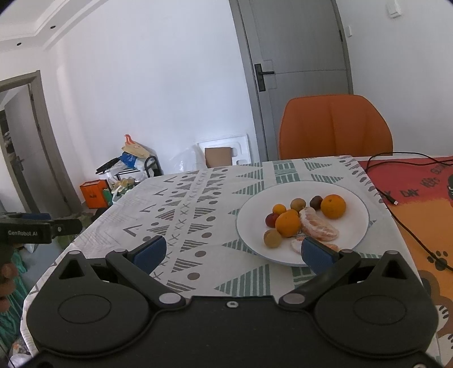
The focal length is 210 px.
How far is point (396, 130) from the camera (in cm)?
90.4
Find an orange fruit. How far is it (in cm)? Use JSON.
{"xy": [332, 205], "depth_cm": 30.6}
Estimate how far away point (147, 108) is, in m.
1.775
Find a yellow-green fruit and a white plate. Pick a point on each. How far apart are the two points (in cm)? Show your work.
Yellow-green fruit: at (272, 238), depth: about 28.7 cm
White plate: at (353, 225), depth: about 27.2 cm
Gap in the image plane: about 12.2 cm
Depth gap = 28.7 - 27.2 = 1.5 cm
Straight-line distance = sqrt(gap in the image plane^2 + depth gap^2) = sqrt(12.2^2 + 1.5^2) = 12.3 cm
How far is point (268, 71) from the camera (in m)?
1.473
